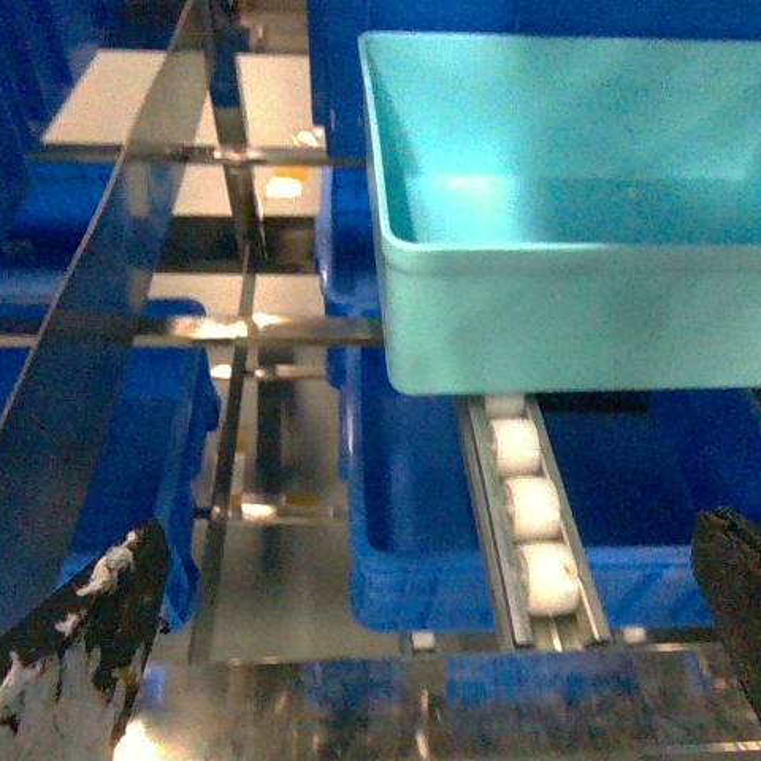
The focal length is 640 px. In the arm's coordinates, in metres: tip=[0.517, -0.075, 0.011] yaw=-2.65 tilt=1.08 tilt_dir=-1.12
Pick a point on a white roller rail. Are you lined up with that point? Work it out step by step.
White roller rail: pixel (527, 508)
Spot straight below the gripper: (383, 676)
Error right in the image: about 0.069 m
Error up in the image: about 0.073 m
Image right, in the arm's axes = (cos(yaw), sin(yaw)) = (cos(-2.65), sin(-2.65)) = (-0.882, -0.472)
Image up, in the arm's axes = (-sin(yaw), cos(yaw)) = (0.472, -0.882)
Move = error right * image right + error up * image up = 0.069 * (-0.882, -0.472) + 0.073 * (0.472, -0.882) = (-0.026, -0.097) m
New position = tip + move = (0.517, -0.075) + (-0.026, -0.097) = (0.491, -0.172) m
Distance to move = sqrt((-0.026)^2 + (-0.097)^2) = 0.100 m
Lined up (within 0.02 m)? 0.100 >= 0.02, so no
